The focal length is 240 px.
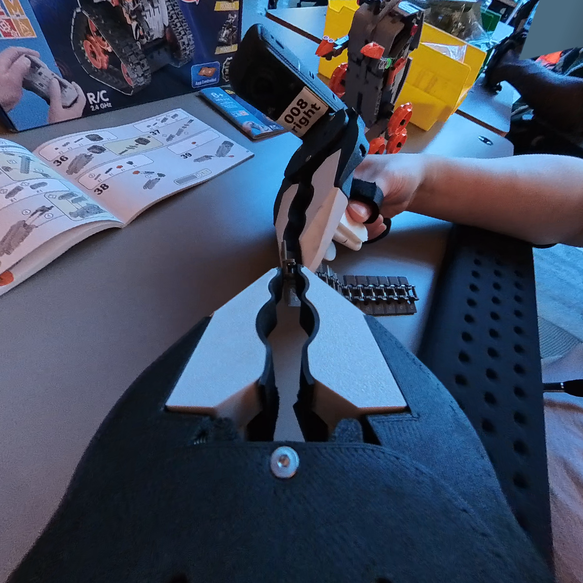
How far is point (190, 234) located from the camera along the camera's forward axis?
0.226 meters

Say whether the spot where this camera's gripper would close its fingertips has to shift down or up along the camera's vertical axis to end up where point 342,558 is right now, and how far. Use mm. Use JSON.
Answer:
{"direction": "down", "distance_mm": 57}

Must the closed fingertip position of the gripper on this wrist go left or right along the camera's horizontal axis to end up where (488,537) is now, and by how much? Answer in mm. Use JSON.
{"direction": "right", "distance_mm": 33}

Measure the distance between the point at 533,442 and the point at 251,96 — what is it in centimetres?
33.3

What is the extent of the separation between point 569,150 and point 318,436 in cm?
110.7

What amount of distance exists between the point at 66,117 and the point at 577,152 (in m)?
1.180

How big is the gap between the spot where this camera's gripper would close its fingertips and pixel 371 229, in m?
0.125

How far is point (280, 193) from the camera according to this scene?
0.233 meters

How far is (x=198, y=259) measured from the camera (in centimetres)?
21.4

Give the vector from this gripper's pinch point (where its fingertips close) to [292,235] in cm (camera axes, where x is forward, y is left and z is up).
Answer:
(2.8, -0.1, 2.7)

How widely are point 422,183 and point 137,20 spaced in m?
0.349

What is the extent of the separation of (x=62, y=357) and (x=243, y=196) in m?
0.207

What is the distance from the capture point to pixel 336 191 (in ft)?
0.532

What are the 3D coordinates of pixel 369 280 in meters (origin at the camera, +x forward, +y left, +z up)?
(0.216, -0.069, 0.010)

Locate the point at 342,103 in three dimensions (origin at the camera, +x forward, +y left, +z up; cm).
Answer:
(22.6, -4.7, 17.4)

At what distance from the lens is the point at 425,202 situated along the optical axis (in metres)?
0.279

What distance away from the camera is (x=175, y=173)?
10.17 inches

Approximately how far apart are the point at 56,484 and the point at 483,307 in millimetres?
332

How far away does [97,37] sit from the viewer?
0.802 feet

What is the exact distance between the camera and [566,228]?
0.280 m

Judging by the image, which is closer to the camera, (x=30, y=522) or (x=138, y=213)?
(x=30, y=522)

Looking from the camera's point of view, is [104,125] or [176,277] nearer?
[176,277]

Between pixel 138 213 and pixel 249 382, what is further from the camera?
pixel 138 213

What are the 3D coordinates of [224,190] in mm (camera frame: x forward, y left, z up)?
(267, 73, 110)

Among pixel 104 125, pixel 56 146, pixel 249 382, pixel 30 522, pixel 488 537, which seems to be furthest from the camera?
pixel 104 125

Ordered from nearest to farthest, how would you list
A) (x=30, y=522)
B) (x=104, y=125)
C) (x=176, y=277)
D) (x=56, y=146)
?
(x=30, y=522), (x=176, y=277), (x=56, y=146), (x=104, y=125)

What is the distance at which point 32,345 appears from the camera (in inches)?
6.07
